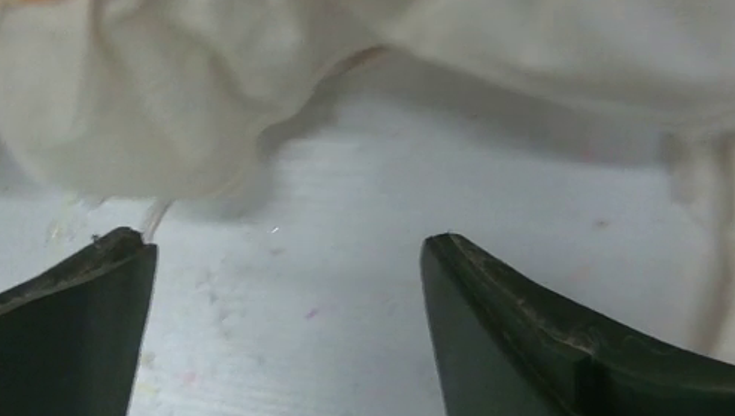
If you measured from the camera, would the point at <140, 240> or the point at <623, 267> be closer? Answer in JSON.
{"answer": "point at <140, 240>"}
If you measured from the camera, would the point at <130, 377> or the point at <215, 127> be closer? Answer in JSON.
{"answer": "point at <130, 377>"}
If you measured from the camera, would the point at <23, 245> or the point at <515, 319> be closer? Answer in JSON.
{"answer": "point at <515, 319>"}
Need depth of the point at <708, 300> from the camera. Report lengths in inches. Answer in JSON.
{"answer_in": 10}
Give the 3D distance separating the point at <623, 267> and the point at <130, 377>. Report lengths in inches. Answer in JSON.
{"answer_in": 8}
